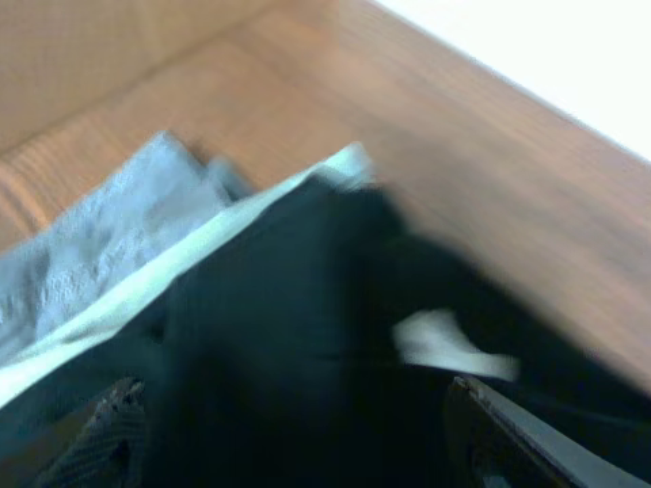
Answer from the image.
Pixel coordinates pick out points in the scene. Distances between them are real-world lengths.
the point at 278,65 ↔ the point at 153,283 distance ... 21.9 centimeters
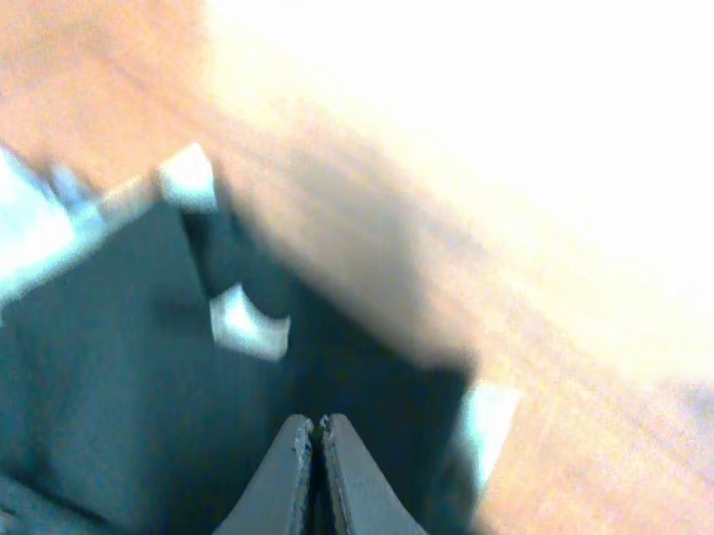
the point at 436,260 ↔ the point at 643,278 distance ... 17.7 centimeters
